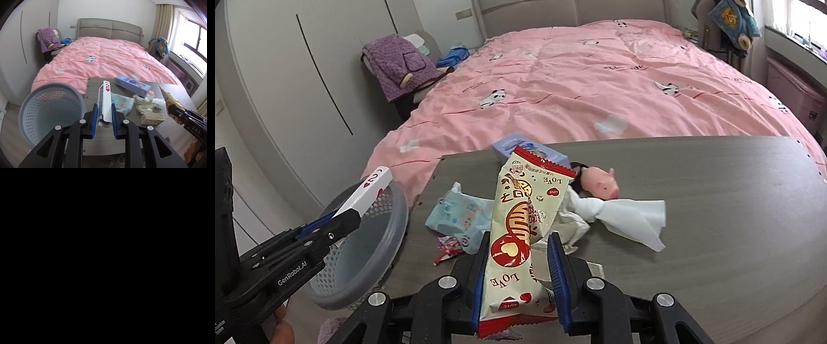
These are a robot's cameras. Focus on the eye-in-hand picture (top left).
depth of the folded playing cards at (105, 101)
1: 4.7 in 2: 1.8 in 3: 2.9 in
1
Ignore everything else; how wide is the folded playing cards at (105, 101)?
0.8 in
